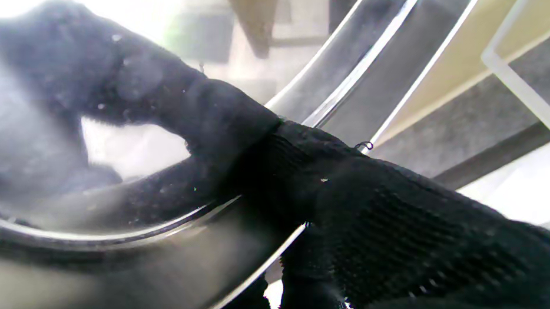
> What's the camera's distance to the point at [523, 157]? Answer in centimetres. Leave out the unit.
34
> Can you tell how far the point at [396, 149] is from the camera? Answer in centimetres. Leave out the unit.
40
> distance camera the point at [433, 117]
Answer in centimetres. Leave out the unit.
39
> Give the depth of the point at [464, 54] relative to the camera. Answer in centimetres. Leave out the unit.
30
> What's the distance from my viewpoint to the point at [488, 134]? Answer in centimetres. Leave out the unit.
36
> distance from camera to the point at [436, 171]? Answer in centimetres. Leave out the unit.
37
